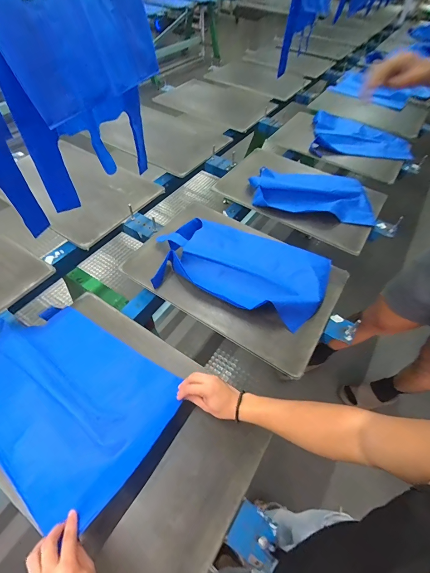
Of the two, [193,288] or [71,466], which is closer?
[71,466]

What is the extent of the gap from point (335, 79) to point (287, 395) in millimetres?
2036

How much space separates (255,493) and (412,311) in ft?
3.135

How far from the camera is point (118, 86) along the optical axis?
59.3 centimetres

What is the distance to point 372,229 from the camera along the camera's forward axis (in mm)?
1028

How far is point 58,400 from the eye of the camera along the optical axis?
0.591 meters

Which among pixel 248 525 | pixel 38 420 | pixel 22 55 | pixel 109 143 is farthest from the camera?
pixel 109 143

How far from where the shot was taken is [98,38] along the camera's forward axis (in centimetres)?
51.7

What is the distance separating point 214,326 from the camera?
74.8 centimetres

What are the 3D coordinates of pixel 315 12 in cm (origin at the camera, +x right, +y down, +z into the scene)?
(42.8, -116.2, 119.3)

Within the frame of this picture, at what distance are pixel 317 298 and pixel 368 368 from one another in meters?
0.835

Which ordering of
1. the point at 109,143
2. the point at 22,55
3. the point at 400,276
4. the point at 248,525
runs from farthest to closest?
1. the point at 109,143
2. the point at 400,276
3. the point at 248,525
4. the point at 22,55

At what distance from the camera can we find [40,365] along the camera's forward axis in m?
0.630

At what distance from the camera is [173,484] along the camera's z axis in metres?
0.542

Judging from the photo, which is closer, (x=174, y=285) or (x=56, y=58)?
(x=56, y=58)

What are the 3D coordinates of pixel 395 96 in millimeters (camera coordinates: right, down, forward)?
(989, -1042, 1538)

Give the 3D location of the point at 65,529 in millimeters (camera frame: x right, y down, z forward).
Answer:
(-228, 371, 429)

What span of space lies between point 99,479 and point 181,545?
0.606 feet

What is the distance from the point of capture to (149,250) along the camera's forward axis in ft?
2.957

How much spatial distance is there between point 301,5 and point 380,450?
1.588m

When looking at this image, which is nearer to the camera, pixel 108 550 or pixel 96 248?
pixel 108 550

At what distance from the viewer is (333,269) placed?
0.872 m

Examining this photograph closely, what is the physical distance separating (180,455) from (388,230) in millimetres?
1006
